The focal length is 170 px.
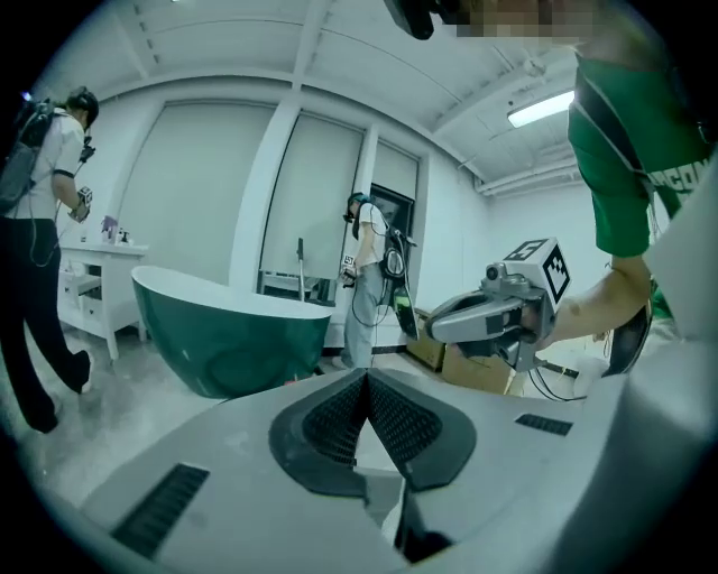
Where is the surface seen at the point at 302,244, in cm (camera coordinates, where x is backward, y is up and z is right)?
(-151.9, 39.4, -56.9)

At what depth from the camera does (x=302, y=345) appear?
0.928 metres

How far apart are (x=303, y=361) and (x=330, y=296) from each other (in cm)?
90.0

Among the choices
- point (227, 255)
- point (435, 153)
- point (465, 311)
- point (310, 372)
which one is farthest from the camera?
point (435, 153)

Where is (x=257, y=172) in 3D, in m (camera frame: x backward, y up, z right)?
(-1.152, 0.987, -0.904)

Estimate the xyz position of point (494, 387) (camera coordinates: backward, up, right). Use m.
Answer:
(-0.926, -0.724, 0.941)

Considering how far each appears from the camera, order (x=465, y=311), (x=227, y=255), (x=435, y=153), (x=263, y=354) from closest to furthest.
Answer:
(x=465, y=311), (x=263, y=354), (x=227, y=255), (x=435, y=153)

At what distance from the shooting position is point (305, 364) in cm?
100.4

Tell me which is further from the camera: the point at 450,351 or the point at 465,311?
the point at 450,351

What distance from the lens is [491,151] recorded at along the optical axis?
1567mm

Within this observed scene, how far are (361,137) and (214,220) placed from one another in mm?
1861

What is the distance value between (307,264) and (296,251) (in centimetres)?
16.2

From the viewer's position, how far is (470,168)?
1.980 m

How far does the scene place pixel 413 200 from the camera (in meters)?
2.036

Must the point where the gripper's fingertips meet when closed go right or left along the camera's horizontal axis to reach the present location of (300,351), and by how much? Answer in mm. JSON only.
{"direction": "left", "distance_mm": 378}

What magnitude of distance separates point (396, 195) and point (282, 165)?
1.355 metres

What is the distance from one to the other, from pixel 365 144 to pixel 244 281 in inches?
75.91

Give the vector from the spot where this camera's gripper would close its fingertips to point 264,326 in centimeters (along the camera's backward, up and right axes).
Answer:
(-65.1, -14.7, -49.8)

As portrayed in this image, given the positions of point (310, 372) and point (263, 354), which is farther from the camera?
point (310, 372)

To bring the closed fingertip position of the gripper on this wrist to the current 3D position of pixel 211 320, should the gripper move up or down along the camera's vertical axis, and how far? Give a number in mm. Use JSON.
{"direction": "down", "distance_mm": 98}

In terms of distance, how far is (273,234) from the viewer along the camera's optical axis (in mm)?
1448

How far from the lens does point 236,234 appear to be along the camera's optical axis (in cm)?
115.5

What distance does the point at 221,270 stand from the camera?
1269 mm

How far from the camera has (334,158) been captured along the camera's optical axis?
1.580 m

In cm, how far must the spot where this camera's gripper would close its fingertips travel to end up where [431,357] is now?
163.0

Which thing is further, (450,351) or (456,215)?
(456,215)

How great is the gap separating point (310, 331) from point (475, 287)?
244.2 centimetres
